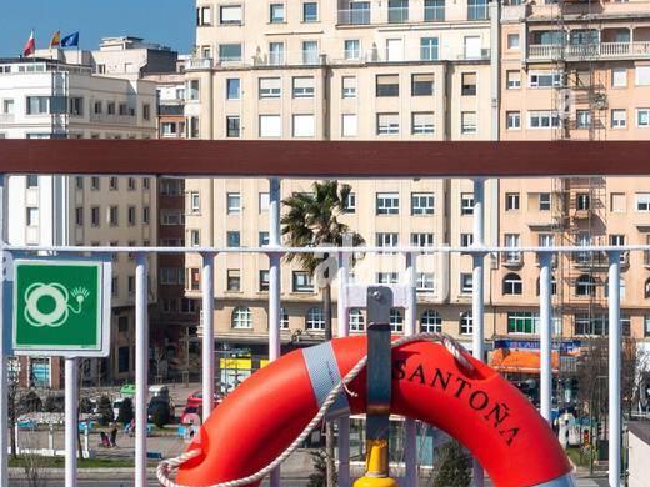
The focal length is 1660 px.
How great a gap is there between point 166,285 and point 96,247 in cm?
5857

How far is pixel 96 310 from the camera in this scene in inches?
124

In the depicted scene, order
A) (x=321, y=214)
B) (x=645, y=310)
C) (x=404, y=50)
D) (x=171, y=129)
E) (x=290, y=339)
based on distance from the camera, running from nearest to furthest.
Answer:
(x=290, y=339)
(x=321, y=214)
(x=645, y=310)
(x=404, y=50)
(x=171, y=129)

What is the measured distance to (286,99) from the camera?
183 ft

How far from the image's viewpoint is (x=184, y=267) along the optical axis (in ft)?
191

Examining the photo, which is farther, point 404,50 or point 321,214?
point 404,50

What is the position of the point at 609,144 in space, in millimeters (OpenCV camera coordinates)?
(577, -202, 3374)

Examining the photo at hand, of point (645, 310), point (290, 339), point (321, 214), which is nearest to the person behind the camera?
point (290, 339)

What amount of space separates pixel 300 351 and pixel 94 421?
1577 inches

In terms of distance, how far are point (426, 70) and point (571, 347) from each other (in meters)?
19.0

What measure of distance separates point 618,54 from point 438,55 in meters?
6.50

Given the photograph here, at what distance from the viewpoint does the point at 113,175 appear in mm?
3460

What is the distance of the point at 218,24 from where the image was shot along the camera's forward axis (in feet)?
190

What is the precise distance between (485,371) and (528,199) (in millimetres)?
49405

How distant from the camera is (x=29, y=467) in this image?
28.6m

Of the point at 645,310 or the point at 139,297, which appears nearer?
the point at 139,297

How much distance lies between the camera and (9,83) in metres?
61.2

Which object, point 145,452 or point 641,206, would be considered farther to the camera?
point 641,206

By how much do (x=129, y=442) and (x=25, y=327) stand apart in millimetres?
34383

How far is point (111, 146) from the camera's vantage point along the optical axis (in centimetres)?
333

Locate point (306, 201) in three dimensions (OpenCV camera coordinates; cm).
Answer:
(-30, -70, 2824)

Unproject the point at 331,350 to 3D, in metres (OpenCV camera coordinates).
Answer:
(0.01, 0.20, 3.06)

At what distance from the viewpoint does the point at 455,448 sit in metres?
4.84
